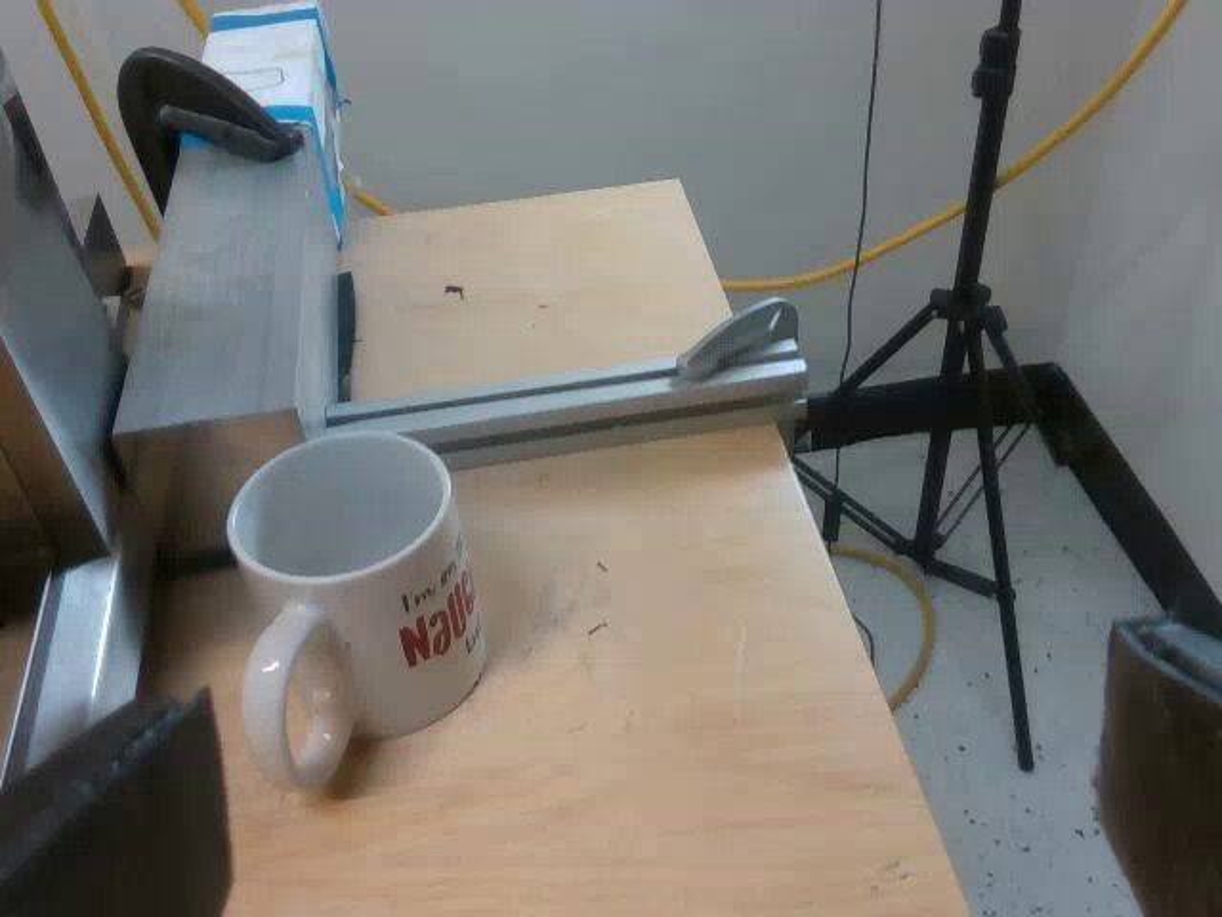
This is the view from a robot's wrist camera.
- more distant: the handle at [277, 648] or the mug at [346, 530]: the mug
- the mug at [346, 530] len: 11.6 cm
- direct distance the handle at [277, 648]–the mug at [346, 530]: 9.2 cm
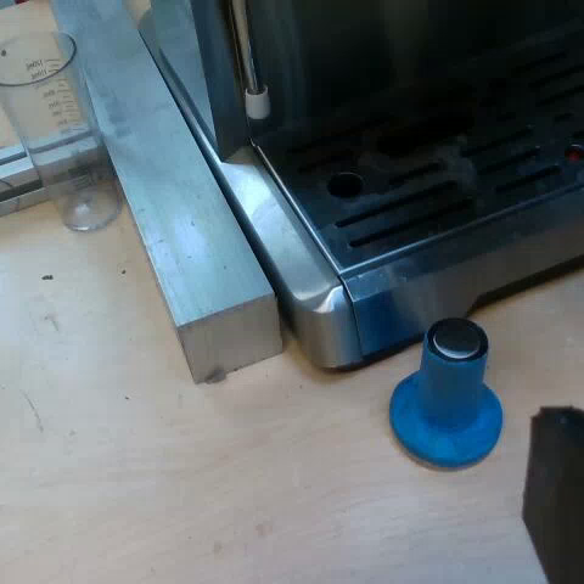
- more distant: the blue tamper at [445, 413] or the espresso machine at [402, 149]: the espresso machine
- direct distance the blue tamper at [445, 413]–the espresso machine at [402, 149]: 15.2 cm
